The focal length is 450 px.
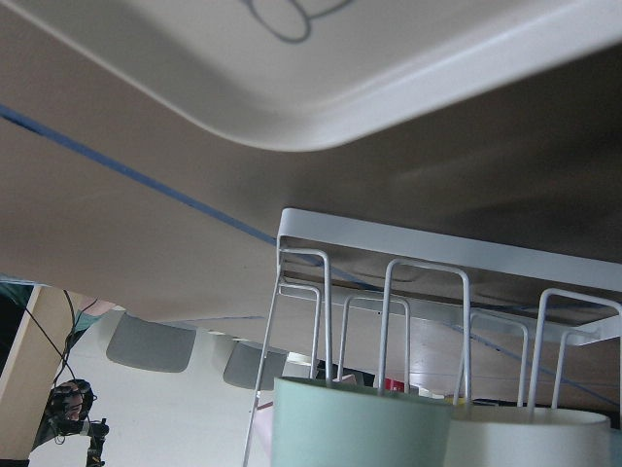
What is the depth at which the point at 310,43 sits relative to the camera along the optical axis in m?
0.121

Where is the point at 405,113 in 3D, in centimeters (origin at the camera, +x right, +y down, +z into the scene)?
(2.5, -3.3, 12.1)

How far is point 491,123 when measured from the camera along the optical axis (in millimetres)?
142

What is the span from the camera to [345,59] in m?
0.124

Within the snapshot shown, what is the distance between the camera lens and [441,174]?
17.4cm

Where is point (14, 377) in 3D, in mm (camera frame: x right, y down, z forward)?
(-667, 316, 1009)

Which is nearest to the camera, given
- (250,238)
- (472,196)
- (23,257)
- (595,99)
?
(595,99)

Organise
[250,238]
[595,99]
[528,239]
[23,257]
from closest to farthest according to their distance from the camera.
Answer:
1. [595,99]
2. [528,239]
3. [250,238]
4. [23,257]

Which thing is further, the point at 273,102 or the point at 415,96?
the point at 273,102

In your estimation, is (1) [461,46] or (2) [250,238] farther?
(2) [250,238]

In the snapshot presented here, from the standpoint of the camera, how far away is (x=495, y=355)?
52.1 cm

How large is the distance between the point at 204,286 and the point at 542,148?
0.330 m

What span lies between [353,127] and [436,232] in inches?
4.24

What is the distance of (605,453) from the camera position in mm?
189

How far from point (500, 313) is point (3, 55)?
0.331 meters

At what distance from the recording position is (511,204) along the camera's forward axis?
0.613 feet

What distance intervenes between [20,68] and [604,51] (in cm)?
17.7

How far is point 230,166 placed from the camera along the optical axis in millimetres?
195

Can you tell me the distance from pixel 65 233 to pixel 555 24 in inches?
12.95

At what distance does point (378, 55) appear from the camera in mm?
121

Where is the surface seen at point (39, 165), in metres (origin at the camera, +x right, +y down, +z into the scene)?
(-0.136, -0.035, 0.226)

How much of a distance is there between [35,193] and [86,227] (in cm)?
4.8

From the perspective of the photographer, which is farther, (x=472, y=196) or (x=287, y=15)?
(x=472, y=196)
